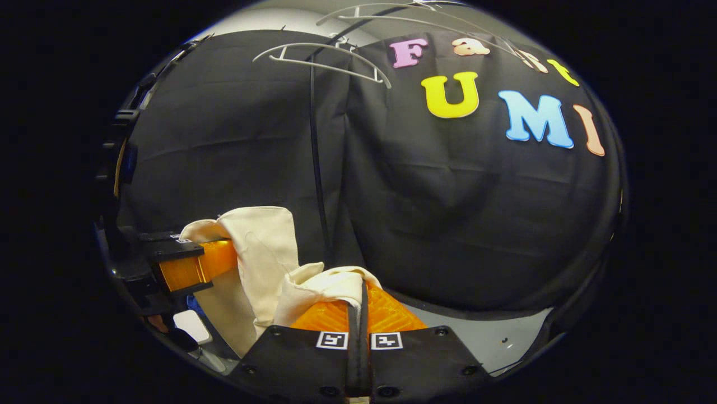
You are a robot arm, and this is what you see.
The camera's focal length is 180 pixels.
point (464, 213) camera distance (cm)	72.3
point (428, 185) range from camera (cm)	81.9
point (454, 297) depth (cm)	76.9
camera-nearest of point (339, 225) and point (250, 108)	point (250, 108)
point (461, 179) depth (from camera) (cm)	71.1
